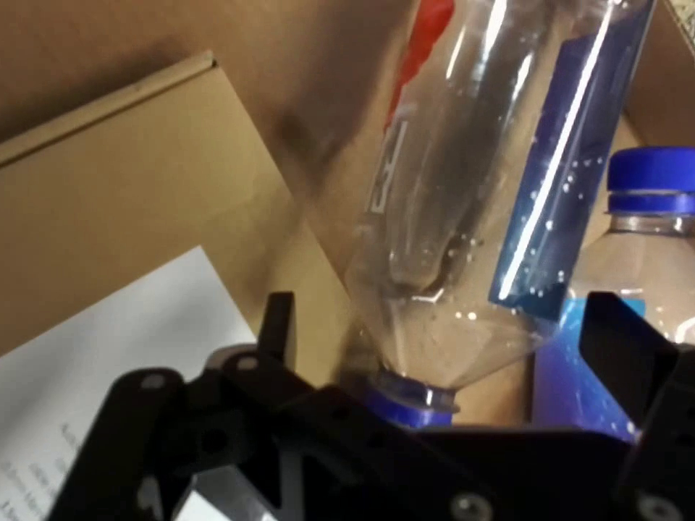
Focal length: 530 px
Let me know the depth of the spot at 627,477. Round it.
It's about 7cm away.
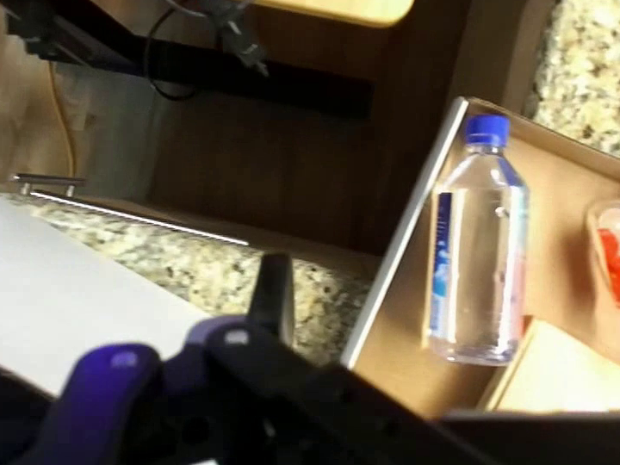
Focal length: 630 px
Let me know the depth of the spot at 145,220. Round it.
It's about 53cm away.
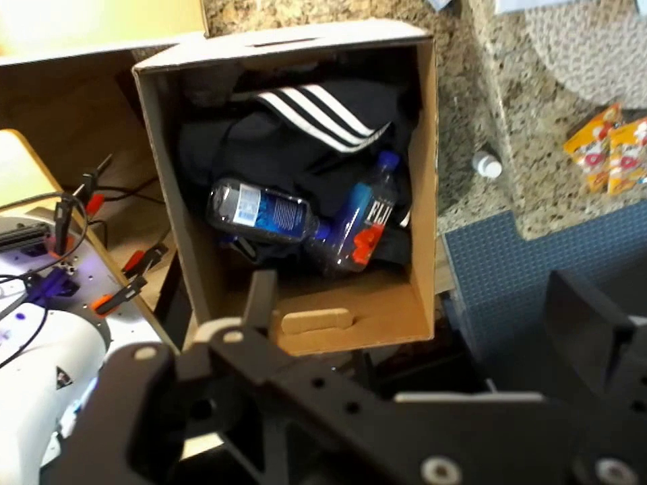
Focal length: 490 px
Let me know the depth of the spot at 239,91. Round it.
It's about 59cm away.
